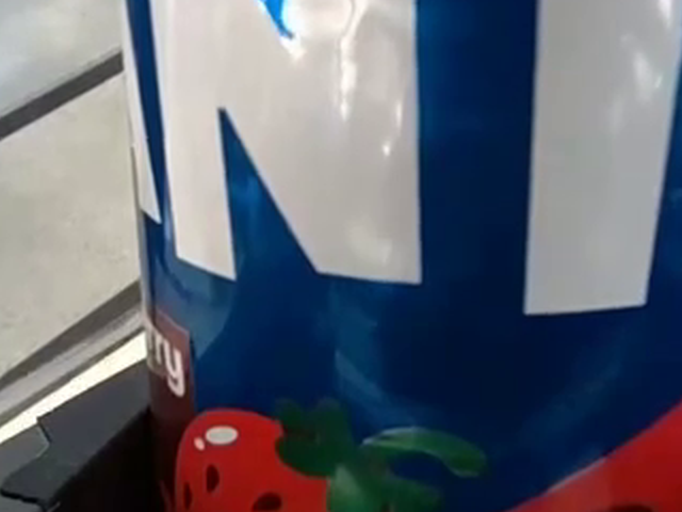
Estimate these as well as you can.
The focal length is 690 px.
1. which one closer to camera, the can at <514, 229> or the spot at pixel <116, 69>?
The can at <514, 229>
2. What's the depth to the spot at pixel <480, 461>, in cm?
~5.8 cm
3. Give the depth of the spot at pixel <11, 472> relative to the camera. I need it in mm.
~64 mm
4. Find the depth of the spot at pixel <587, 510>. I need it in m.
~0.060 m
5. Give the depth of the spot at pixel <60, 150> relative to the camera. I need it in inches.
~59.6 in
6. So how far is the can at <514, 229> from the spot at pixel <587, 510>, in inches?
~1.1 in
